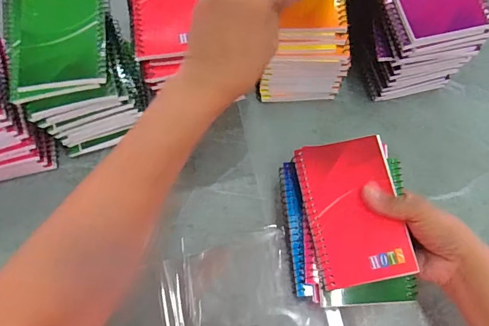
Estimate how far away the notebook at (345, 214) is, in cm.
36.8
